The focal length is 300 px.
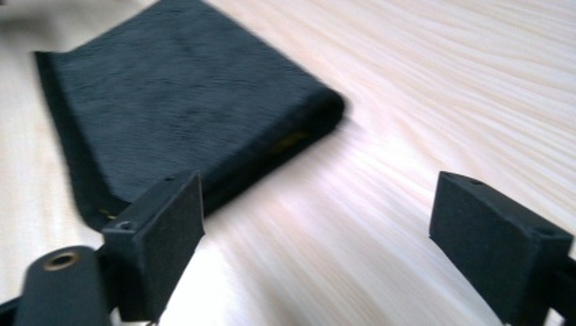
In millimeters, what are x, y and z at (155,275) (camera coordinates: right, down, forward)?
(-31, 26, 68)

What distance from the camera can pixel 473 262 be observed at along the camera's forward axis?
79 millimetres

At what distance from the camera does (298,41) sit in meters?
0.243

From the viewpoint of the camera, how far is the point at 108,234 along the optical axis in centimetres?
6.3

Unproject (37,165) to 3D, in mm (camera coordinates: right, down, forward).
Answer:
(-161, 1, 188)

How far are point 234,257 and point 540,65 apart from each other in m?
0.239

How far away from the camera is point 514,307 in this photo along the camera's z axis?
67 mm

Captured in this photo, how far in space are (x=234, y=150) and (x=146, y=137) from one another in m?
0.062

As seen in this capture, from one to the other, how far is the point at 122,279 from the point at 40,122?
8.32 inches

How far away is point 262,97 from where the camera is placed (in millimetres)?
197

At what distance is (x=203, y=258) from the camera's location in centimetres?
14.4

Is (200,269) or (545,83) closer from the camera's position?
(200,269)

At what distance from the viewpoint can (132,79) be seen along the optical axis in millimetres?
221

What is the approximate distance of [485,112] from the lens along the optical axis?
18.5 cm

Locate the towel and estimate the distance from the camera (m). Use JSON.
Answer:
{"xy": [177, 102], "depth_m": 0.203}

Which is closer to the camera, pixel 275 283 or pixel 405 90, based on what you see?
pixel 275 283

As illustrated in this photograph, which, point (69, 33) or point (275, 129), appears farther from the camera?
point (69, 33)

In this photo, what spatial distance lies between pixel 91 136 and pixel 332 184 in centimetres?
15.7
